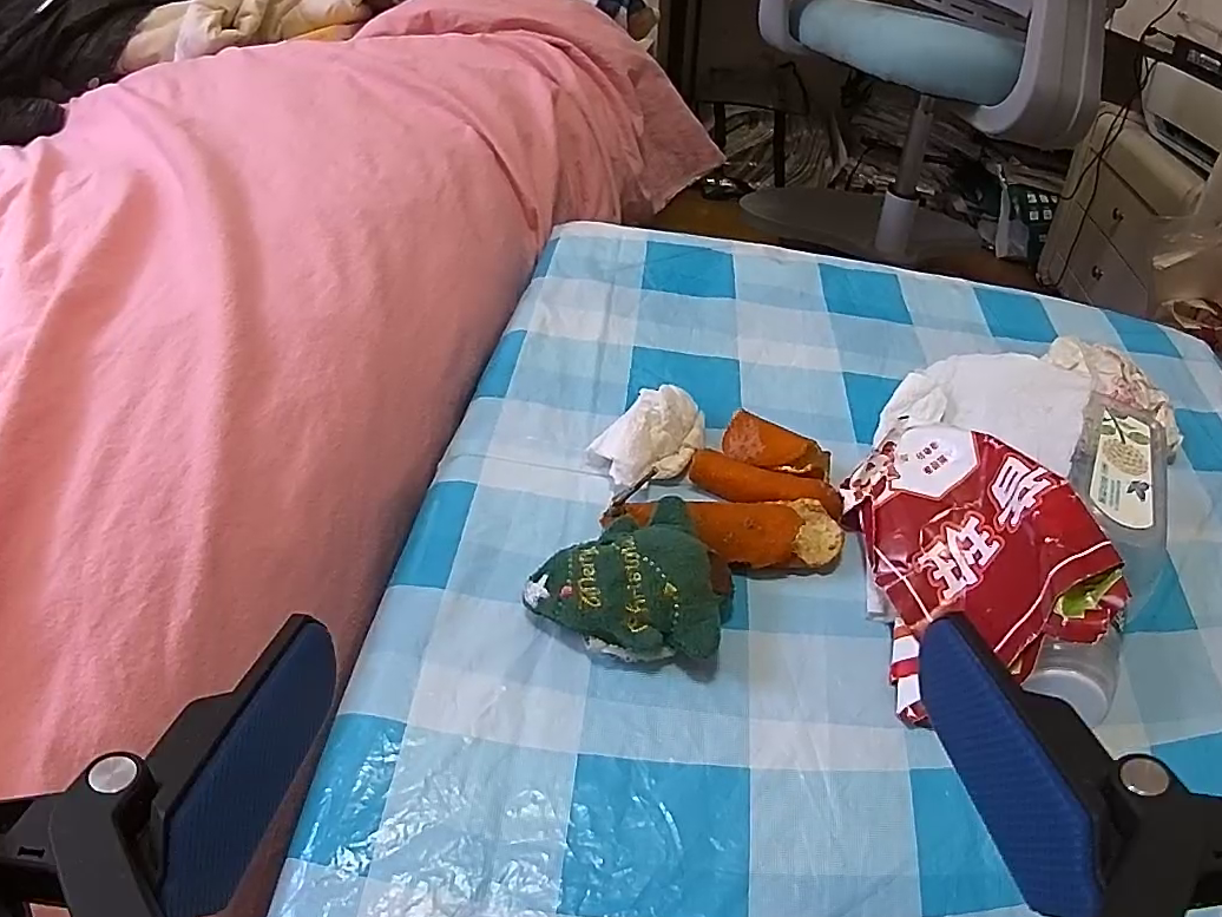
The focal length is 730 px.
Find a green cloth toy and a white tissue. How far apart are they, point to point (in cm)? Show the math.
Green cloth toy: at (634, 582), depth ≈ 23.9 cm
White tissue: at (652, 428), depth ≈ 31.2 cm
Offset across the image ≈ 5.1 cm
Depth offset = 31.2 - 23.9 = 7.3 cm
Straight-line distance = √(offset across the image² + depth offset²) = √(5.1² + 7.3²) = 8.9 cm
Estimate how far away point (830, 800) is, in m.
0.204
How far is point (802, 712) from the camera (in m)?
0.230
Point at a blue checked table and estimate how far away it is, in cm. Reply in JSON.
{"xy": [723, 831], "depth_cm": 19.6}
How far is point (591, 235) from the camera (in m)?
0.460
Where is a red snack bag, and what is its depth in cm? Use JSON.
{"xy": [994, 547], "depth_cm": 24.0}
